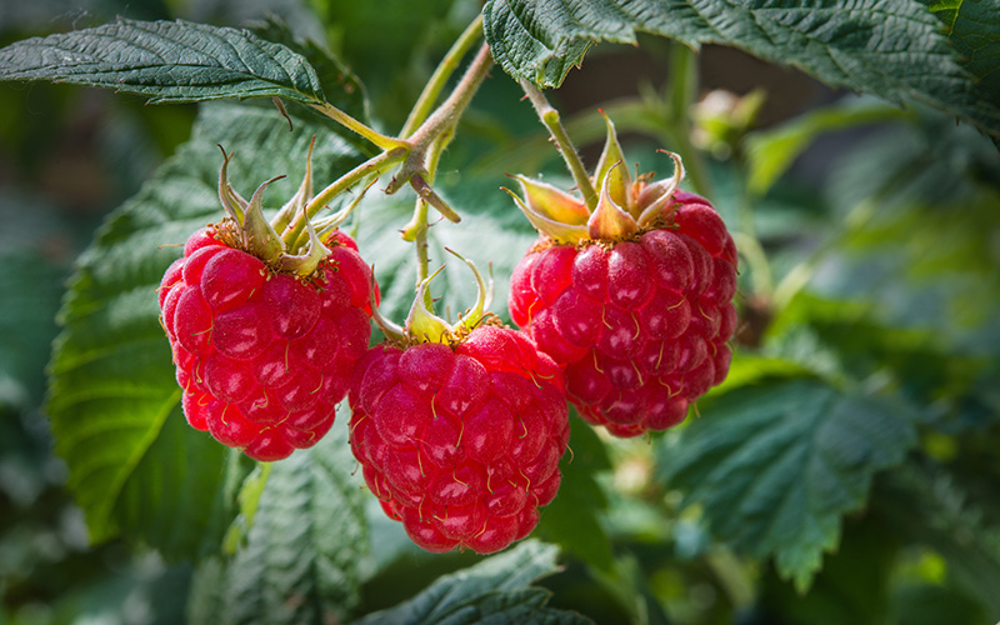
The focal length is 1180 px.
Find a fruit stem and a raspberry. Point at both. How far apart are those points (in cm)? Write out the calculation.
Fruit stem: pixel (421, 219), depth ≈ 10.9 cm
Raspberry: pixel (629, 295), depth ≈ 10.2 cm
Difference across the image ≈ 2.0 cm
Depth difference = 10.9 − 10.2 = 0.7 cm
Total distance = √(difference across the image² + depth difference²) = √(2.0² + 0.7²) = 2.1 cm
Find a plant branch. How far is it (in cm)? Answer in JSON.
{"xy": [561, 143], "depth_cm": 10.7}
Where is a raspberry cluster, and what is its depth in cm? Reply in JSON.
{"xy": [470, 371], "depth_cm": 9.9}
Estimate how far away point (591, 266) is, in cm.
10.3
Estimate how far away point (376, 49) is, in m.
0.173
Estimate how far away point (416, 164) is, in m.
0.106
